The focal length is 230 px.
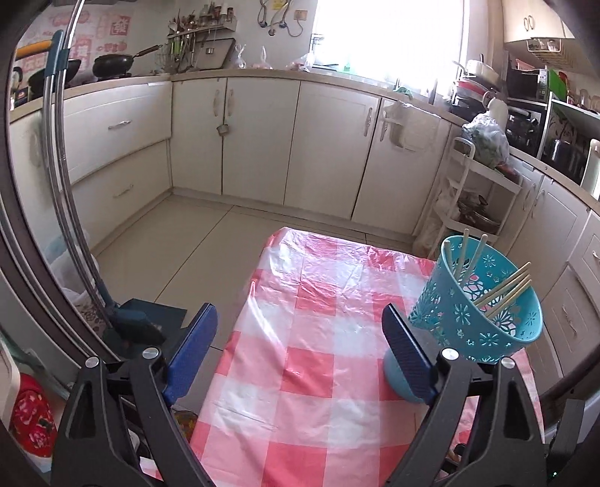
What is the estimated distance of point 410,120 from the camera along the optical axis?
0.743m

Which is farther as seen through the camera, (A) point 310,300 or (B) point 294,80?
(B) point 294,80

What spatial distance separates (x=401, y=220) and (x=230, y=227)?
2.948 ft

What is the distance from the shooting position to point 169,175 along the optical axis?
122.4 centimetres

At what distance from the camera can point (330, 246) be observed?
0.403 meters

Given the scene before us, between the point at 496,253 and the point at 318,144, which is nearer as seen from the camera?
the point at 496,253

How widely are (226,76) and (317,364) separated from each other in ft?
3.927

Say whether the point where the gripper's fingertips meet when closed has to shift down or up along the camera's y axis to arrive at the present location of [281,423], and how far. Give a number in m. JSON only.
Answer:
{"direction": "down", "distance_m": 0.135}

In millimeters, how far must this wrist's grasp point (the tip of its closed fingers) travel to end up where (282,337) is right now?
141

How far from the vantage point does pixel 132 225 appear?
3.378 ft

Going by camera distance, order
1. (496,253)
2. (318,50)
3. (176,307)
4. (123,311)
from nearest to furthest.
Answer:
1. (496,253)
2. (123,311)
3. (176,307)
4. (318,50)

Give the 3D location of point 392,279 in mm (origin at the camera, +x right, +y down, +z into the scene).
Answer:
(156, 60, 359)

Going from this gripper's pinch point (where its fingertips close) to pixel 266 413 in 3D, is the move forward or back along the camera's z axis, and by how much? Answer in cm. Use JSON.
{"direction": "forward", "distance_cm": 4.5}

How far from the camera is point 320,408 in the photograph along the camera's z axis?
0.186m

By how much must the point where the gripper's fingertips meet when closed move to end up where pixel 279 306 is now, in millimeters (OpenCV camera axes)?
(-23, 45, 154)

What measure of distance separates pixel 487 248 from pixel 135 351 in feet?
2.543

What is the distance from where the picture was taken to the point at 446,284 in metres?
0.144

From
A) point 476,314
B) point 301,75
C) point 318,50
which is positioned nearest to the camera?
point 476,314

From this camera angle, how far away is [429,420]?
0.131 feet

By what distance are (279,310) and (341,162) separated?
3.035 feet

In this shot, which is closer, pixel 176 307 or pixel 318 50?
pixel 176 307

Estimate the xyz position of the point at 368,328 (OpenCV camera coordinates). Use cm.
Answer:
(9.2, 11.1, 27.7)

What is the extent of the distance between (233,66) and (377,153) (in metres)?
0.929

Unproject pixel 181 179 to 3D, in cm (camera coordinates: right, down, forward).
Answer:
(-71.1, -39.2, 124.4)

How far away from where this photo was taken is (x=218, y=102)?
943 mm

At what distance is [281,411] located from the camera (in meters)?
0.179

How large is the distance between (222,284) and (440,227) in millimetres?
969
